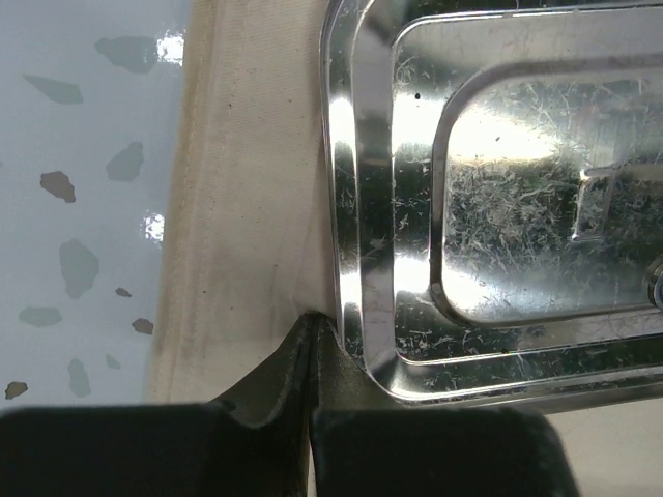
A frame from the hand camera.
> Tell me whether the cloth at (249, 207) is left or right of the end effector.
left
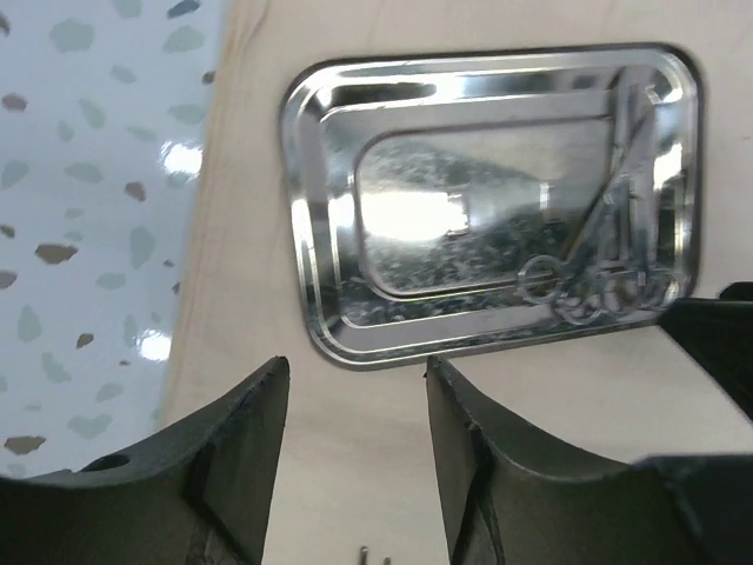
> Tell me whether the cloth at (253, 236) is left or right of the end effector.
left
